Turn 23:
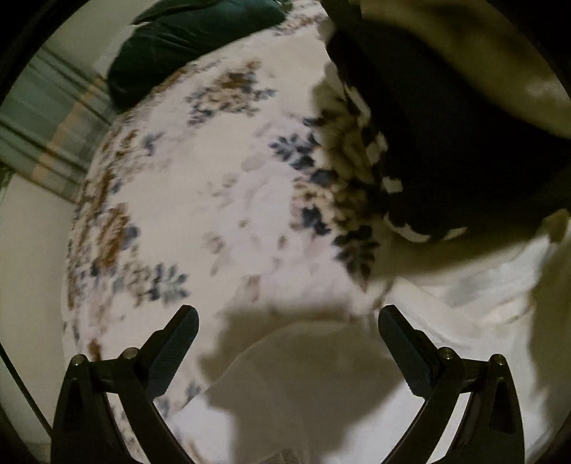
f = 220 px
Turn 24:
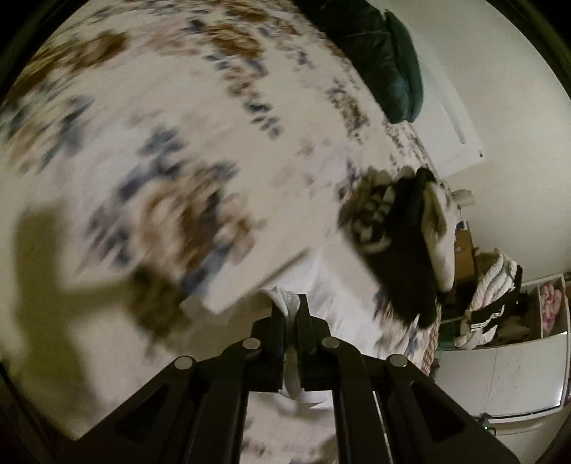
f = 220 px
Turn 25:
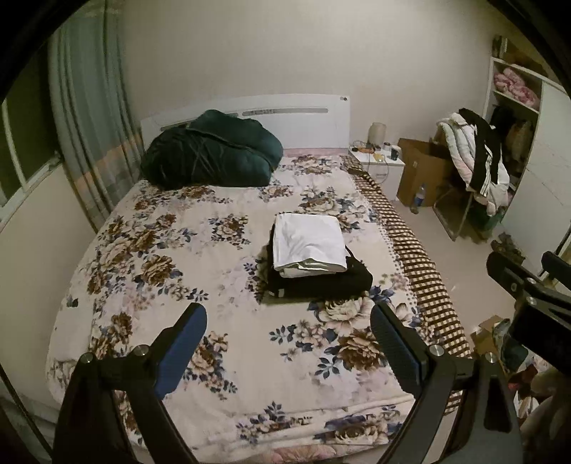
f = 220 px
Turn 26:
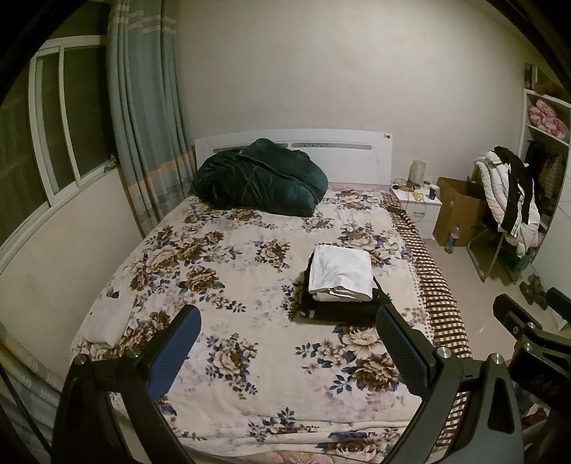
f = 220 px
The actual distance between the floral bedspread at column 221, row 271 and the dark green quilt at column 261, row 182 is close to 615 millimetres.
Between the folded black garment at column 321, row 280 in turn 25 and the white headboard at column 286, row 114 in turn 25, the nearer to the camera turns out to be the folded black garment.
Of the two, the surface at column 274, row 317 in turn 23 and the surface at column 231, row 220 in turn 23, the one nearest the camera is the surface at column 274, row 317 in turn 23.
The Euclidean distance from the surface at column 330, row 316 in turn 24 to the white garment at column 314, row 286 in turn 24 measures 56 millimetres.
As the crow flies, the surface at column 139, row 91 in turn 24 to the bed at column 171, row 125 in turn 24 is 76 millimetres.
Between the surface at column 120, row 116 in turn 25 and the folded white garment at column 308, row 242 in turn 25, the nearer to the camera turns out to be the folded white garment at column 308, row 242 in turn 25.
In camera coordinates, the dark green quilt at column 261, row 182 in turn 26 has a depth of 1268 millimetres.
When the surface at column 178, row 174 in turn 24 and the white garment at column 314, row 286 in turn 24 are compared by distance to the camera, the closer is the surface at column 178, row 174 in turn 24.
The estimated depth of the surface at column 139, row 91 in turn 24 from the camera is 177 millimetres.
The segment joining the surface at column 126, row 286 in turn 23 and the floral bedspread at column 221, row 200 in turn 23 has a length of 211 millimetres.
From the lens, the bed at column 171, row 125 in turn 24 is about 205 millimetres away.
